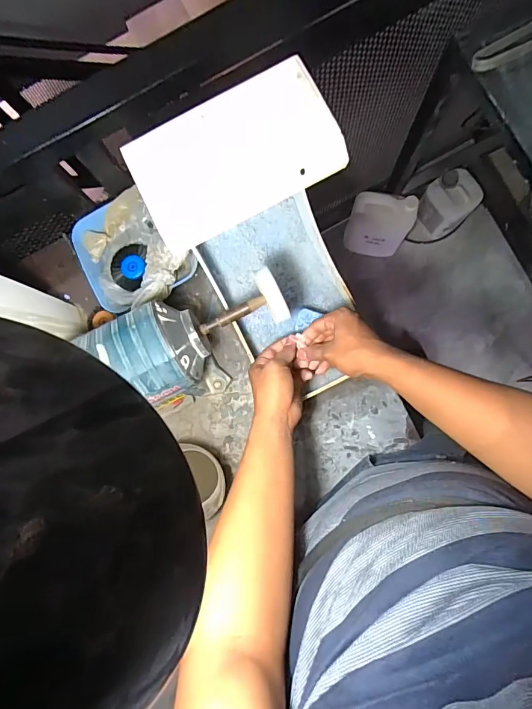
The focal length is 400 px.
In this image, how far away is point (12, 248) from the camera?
0.71 metres

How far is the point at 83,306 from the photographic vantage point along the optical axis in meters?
0.72

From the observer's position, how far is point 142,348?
0.51 metres

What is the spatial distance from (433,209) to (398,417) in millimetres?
891

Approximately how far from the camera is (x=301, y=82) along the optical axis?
37.1 cm

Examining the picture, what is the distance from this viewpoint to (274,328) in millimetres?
679

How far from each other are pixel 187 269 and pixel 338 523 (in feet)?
1.54

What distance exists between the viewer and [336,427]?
2.182ft

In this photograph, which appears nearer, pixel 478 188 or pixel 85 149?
pixel 85 149

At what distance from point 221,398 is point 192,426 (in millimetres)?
68

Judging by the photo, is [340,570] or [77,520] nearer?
[77,520]

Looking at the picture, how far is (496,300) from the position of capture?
1401mm

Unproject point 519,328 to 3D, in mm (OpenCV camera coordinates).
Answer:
(851, -88, 1356)

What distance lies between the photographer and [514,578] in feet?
0.89

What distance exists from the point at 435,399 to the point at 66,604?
16.47 inches

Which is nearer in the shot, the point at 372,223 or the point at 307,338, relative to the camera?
the point at 307,338

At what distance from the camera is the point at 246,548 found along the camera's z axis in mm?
404

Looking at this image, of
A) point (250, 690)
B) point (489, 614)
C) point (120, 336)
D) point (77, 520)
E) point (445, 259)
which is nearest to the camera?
point (77, 520)

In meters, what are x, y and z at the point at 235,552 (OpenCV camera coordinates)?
(-0.030, 0.196, 0.400)

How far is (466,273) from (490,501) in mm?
1292

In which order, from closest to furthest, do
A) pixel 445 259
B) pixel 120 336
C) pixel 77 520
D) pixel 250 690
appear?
1. pixel 77 520
2. pixel 250 690
3. pixel 120 336
4. pixel 445 259

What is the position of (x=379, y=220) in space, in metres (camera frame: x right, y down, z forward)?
(0.332, -0.392, 1.181)

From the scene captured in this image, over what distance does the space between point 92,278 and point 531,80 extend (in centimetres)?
83.8
